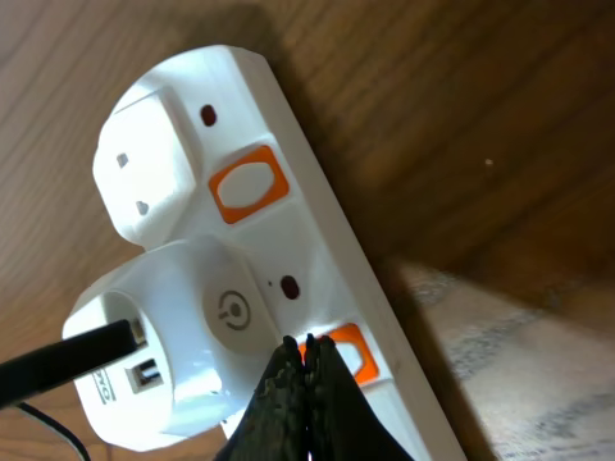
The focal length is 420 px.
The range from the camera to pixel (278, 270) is 11.5 cm.
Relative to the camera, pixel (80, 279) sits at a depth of 22.4 cm.
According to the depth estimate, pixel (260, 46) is 13.5 cm from the camera.
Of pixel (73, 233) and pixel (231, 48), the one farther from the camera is pixel (73, 233).
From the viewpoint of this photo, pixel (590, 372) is 10.0 cm away.
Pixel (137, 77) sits 16.9 cm from the camera.
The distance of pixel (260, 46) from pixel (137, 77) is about 6.5 cm.
